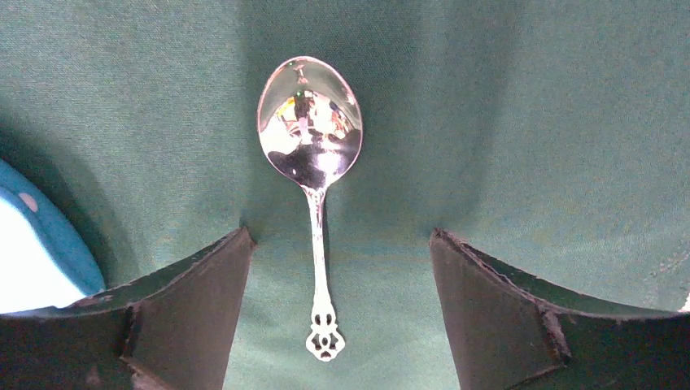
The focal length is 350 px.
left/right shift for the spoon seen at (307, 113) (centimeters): 0.9 to the left
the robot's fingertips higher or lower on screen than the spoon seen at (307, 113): lower
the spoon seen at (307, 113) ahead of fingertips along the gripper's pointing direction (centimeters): 0.8
